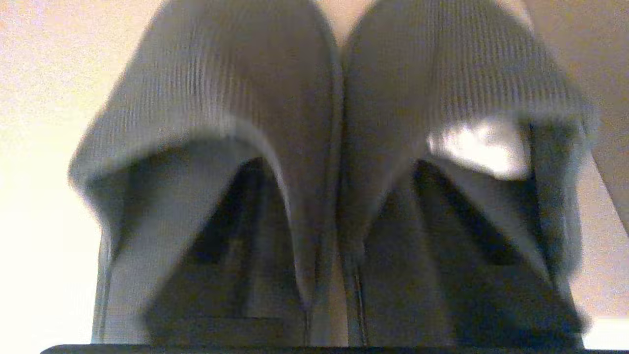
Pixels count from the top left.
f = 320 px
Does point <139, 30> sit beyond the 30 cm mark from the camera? no
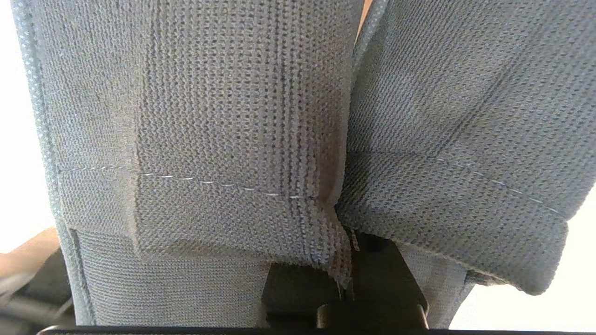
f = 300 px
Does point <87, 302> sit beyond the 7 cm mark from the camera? yes
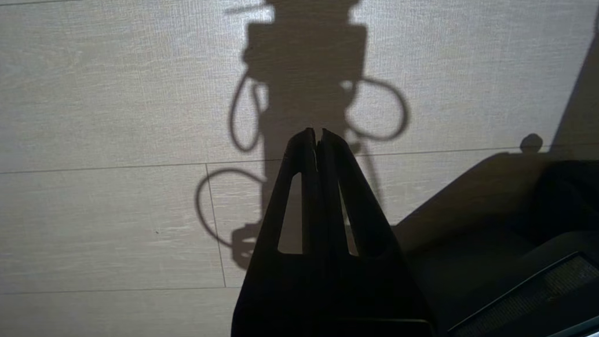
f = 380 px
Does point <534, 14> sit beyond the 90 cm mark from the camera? no
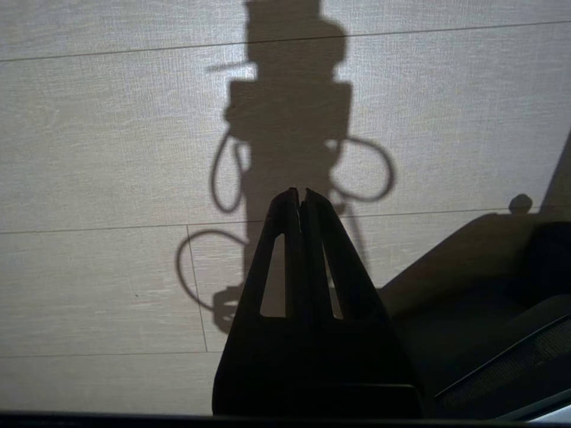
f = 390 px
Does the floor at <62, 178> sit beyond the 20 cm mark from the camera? yes
